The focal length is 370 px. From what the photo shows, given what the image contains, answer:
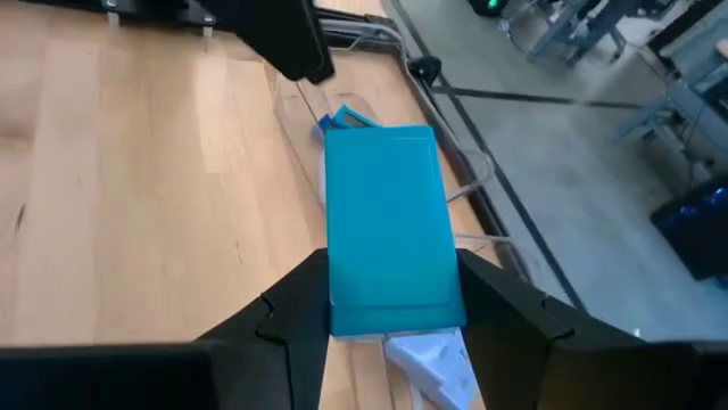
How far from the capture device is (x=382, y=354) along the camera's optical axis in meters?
0.354

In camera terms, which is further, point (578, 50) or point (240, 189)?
point (578, 50)

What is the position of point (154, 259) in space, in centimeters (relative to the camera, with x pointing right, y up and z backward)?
(-18.3, -5.0, -32.3)

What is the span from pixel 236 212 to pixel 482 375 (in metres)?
0.334

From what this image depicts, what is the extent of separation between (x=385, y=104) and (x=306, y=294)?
52.5 cm

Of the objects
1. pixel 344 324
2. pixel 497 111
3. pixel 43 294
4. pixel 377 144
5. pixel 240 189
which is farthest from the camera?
pixel 497 111

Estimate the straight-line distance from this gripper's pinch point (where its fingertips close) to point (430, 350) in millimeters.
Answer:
235

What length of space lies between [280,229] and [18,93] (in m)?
0.285

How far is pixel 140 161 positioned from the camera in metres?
0.367

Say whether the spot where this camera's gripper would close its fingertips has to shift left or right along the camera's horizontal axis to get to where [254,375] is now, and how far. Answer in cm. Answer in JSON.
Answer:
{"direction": "left", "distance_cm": 2.5}

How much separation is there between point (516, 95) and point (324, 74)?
9.430 feet

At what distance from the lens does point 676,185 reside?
2.769 m

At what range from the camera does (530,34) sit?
10.705ft

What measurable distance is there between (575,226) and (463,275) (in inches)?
91.27

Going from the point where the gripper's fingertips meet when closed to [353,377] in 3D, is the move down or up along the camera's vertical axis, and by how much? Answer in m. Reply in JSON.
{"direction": "down", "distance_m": 0.140}

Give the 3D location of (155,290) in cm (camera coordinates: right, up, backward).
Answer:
(-17.5, -7.5, -31.0)

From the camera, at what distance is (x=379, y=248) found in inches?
4.04

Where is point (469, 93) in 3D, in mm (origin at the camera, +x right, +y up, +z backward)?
(709, 721, -2449)

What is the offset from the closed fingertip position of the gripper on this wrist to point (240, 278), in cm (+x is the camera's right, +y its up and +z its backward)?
(-12.4, -5.2, -23.4)

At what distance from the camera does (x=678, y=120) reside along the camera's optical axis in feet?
9.136

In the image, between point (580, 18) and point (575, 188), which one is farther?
point (580, 18)

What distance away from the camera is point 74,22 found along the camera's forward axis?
431 millimetres

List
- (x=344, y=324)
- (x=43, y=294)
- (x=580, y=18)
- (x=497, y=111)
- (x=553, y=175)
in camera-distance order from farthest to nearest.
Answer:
(x=580, y=18) → (x=497, y=111) → (x=553, y=175) → (x=43, y=294) → (x=344, y=324)

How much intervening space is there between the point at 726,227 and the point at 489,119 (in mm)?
1477

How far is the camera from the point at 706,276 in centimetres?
221.5

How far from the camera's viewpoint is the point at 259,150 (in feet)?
1.415

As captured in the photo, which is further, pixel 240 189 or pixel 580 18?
pixel 580 18
